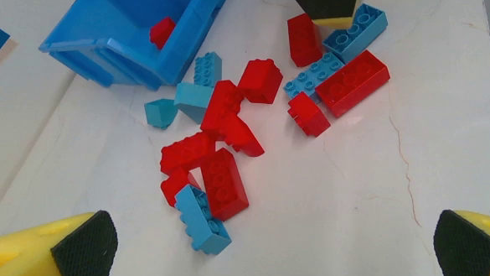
With pixel x growing to the right, is the x of the red lego at column 365, row 73 minus the x of the small teal brick at column 207, row 232 positive or negative?
Answer: Positive
Sliding the camera sideways to get the red lego at column 365, row 73 out of the shot quickest, which way should it move, left or right?
Answer: Left
After rotating the image 180 degrees, would the small teal brick at column 207, row 232 be shown lower than the red lego at column 365, row 73?
Answer: No
